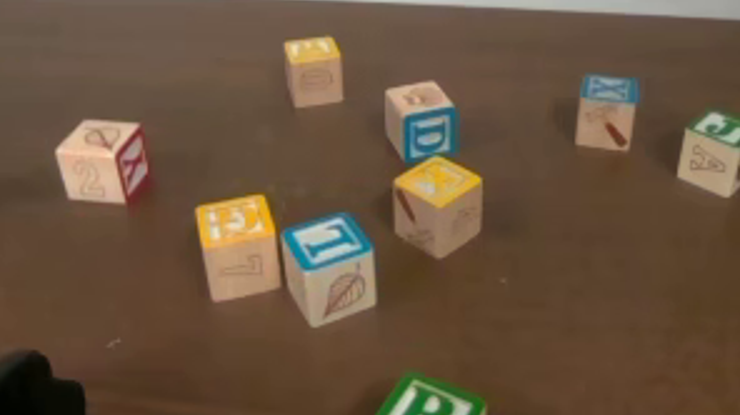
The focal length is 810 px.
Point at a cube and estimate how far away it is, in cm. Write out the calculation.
Position in the image: (328, 253)
Edges: (314, 220), (347, 317)
Size in the image = √((347 - 314)² + (317 - 220)²) = 102 px
Actual size ≈ 4.3 cm
Depth = focal length · actual size / size in the image = 810 · 4.3 / 102 = 34.1 cm
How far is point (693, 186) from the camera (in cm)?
42.8
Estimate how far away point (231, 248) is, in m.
0.34
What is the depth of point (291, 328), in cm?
33.4
